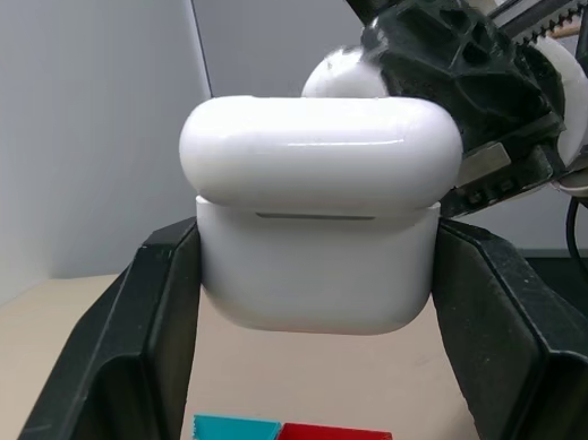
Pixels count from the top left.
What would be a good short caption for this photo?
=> Gripper holding a glossy white case
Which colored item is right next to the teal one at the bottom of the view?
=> A red item is right next to the teal one, on its right.
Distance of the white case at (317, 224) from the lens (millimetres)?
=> 87
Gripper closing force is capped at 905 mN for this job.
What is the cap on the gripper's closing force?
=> 905 mN
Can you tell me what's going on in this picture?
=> Two black gripper fingers hold a glossy white rounded case above a beige surface, with black and white machinery behind it and teal and red shapes below.
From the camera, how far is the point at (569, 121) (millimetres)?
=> 144
